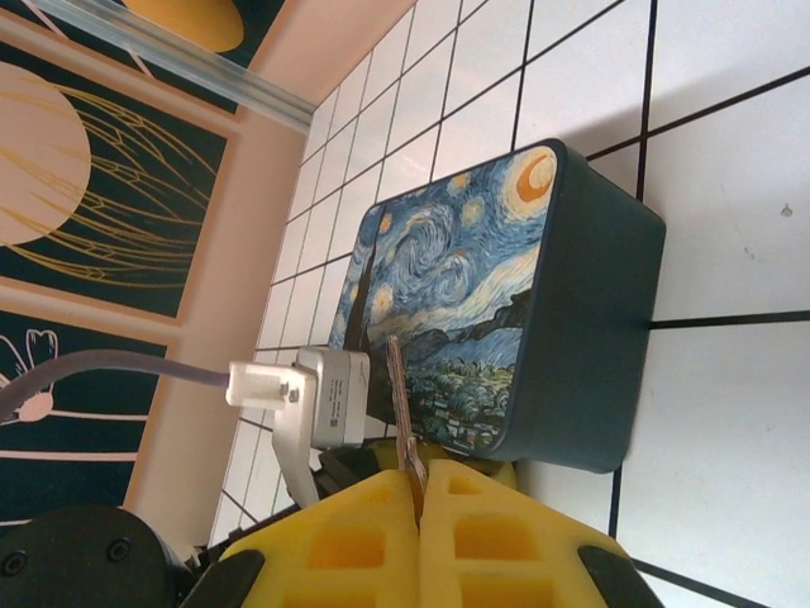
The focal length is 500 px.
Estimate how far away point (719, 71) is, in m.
0.227
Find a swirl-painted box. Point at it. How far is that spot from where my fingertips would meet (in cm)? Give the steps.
Where the fingertips would meet: at (415, 494), depth: about 9.3 cm
Swirl-painted box: at (510, 271), depth: about 19.6 cm
Ahead = object depth - fingertip depth = 19.6 - 9.3 = 10.3 cm
Right of the fingertips: about 3.9 cm
Down from the fingertips: about -4.9 cm
Distance = sqrt(ahead^2 + right^2 + down^2) = sqrt(10.3^2 + 3.9^2 + (-4.9)^2) = 12.1 cm
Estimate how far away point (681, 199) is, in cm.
22.6
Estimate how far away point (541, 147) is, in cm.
20.3
